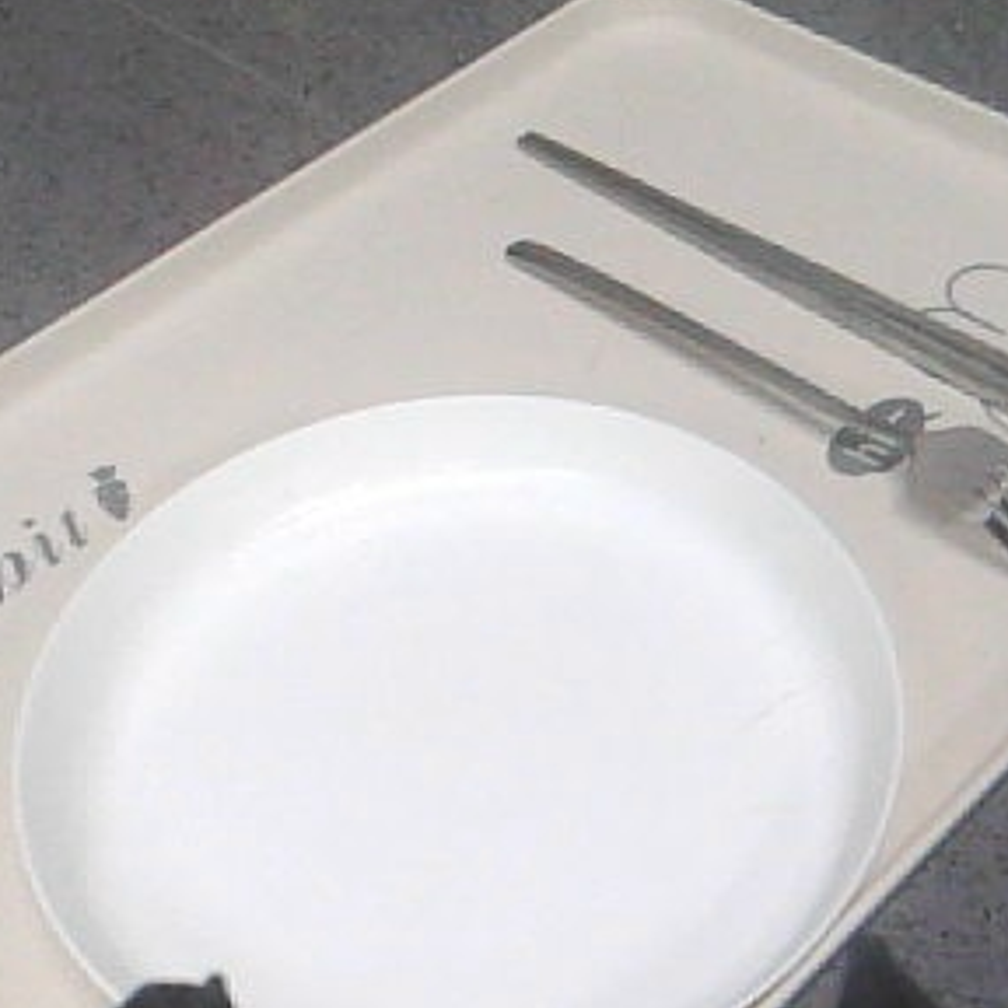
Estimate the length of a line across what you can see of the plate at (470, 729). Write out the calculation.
True span ≈ 18.2 cm
Opposite edges: (19, 752), (901, 752)
Apparent span = 901 - 19 = 882 px
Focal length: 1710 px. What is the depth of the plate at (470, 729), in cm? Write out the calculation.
Depth = focal length × true span / apparent span = 1710 × 18.2 / 882 = 35.3 cm
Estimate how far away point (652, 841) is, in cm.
35.3
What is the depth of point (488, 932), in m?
0.342
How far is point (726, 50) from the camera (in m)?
0.529
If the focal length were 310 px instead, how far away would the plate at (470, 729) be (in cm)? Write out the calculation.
Depth = focal length × true span / apparent span = 310 × 18.2 / 882 = 6.4 cm
